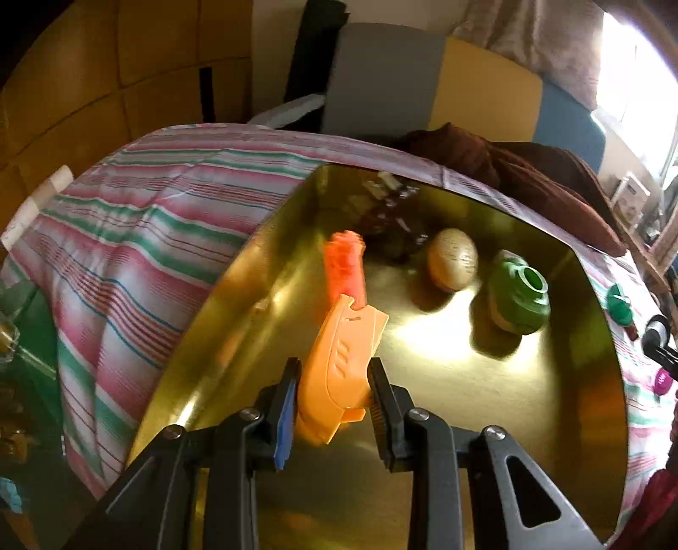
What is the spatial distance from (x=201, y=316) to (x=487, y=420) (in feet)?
0.58

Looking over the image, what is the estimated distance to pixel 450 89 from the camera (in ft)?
1.95

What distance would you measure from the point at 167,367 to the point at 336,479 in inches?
3.90

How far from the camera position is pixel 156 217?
22.6 centimetres

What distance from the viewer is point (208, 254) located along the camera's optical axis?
0.677 feet

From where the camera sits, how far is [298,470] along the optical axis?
0.11 metres

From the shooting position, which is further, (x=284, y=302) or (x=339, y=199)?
(x=339, y=199)

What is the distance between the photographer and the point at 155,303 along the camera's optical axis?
6.73 inches

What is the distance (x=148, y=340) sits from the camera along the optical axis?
15.1cm

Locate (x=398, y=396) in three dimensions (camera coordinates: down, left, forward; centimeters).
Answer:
(3.7, -2.4, 8.9)

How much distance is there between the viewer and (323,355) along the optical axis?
0.11 meters

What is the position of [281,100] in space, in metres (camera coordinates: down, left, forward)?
(-0.979, 0.264, 1.026)

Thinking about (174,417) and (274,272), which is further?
(274,272)

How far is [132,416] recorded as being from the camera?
0.375 ft

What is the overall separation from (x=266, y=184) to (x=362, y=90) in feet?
2.41

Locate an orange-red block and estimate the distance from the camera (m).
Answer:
[345, 267], 0.148 m

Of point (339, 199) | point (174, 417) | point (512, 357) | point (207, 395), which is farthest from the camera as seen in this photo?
point (339, 199)

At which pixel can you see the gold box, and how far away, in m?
[466, 381], 0.150 m

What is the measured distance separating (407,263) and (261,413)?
17.2 cm
